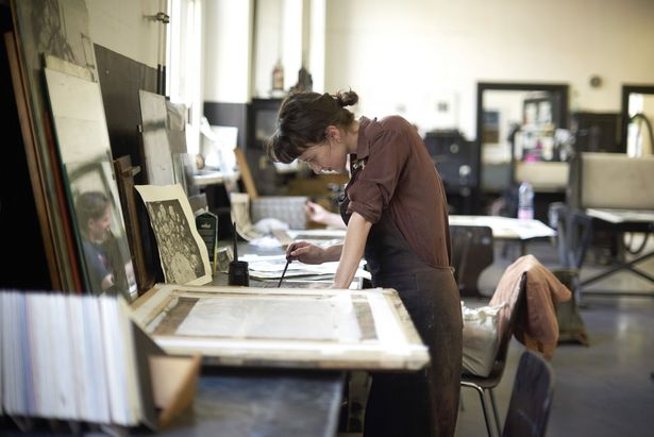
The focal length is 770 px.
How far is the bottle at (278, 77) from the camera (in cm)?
730.9
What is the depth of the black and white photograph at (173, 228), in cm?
267.4
